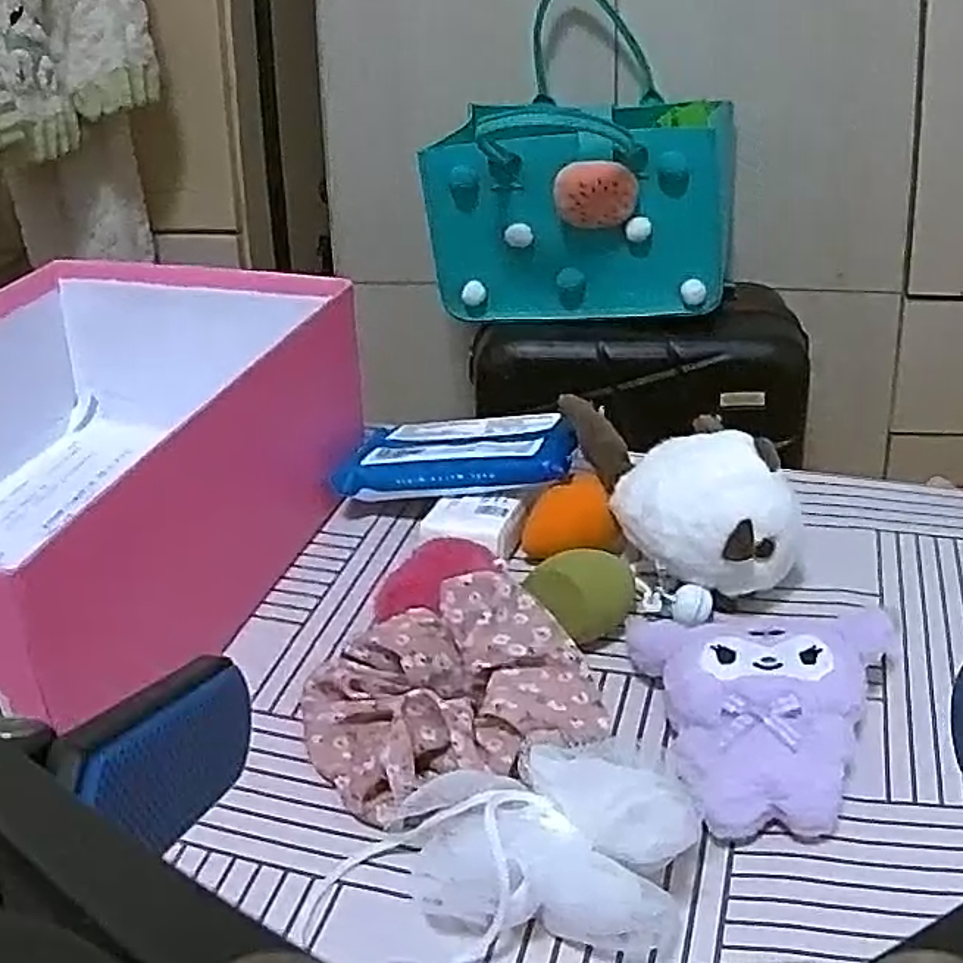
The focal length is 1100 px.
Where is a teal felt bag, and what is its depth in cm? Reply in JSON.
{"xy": [578, 206], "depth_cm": 102.7}
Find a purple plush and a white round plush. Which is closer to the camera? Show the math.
Purple plush: at (760, 707), depth: about 36.7 cm
White round plush: at (712, 510), depth: about 44.6 cm
Comparison: 36.7 < 44.6
Answer: purple plush
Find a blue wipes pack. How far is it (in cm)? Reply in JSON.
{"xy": [450, 457], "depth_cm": 51.8}
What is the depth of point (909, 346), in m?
1.300
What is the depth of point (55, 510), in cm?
53.0
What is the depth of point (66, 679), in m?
0.330
